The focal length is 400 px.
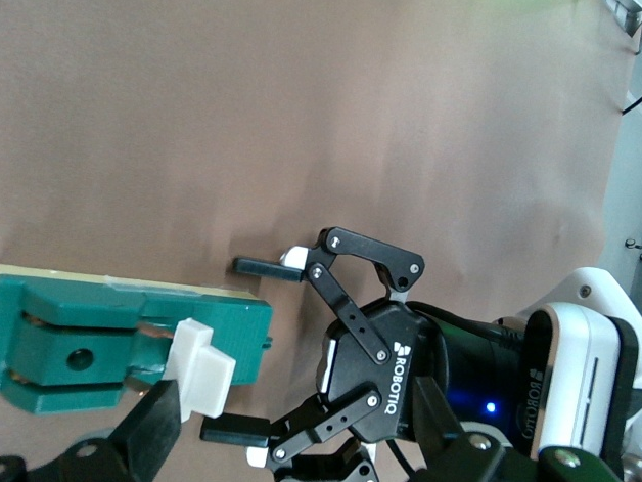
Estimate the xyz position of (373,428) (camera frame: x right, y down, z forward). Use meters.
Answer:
(0.030, 0.106, 0.222)

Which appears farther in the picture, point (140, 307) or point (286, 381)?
point (286, 381)

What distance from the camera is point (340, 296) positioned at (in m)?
0.21

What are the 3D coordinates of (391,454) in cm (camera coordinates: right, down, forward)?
(6.3, 19.1, 35.2)

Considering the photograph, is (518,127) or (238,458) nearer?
(238,458)

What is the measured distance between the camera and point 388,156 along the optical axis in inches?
11.41

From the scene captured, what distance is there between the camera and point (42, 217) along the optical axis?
0.557ft

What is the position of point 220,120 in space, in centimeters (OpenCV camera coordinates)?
(-5.4, -6.4, 21.0)

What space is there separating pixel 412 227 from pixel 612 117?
422 millimetres

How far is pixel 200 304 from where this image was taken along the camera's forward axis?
18.7 centimetres

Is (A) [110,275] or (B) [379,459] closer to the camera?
(A) [110,275]

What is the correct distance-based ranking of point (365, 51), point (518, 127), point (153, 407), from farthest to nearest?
point (518, 127), point (365, 51), point (153, 407)

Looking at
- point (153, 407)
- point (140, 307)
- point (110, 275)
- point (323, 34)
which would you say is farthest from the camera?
point (323, 34)

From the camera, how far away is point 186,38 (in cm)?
19.3

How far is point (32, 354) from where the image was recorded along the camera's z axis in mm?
139

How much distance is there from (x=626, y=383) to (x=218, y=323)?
17.9cm

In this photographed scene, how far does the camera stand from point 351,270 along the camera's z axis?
0.935ft

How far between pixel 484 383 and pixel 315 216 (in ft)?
0.45

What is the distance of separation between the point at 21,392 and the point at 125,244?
0.07 meters

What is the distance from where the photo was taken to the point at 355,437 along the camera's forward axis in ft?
0.77

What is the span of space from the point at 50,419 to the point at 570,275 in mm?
273

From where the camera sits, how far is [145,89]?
0.19 meters
